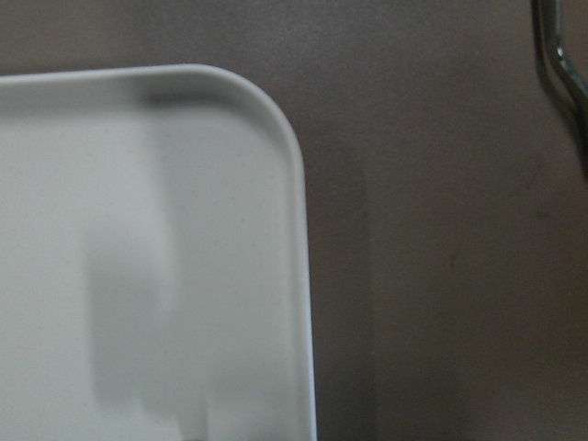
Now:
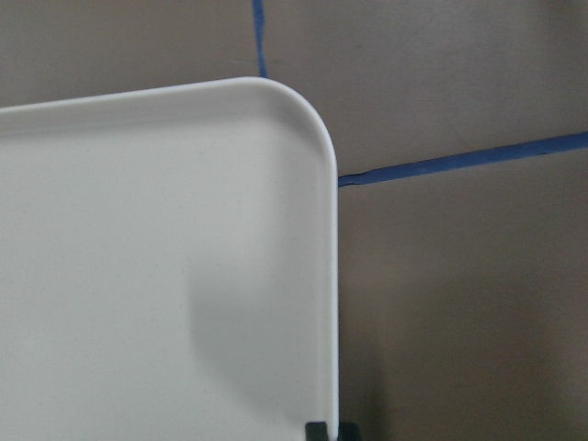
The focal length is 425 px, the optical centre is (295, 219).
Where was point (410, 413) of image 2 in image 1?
out of view
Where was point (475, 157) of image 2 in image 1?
out of view
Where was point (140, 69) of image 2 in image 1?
out of view
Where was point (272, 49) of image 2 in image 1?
out of view
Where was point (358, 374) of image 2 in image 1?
out of view
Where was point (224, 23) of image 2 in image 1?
out of view
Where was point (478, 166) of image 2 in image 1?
out of view
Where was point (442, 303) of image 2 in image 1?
out of view
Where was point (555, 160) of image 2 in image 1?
out of view
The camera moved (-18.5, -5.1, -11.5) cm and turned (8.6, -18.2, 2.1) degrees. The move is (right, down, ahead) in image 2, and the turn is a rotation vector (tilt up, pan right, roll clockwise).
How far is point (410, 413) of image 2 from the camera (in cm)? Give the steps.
Match in image 1: out of view, so can't triangulate
Depth ≈ 30.0 cm
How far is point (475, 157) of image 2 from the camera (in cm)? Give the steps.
Match in image 1: out of view, so can't triangulate
Depth ≈ 29.4 cm
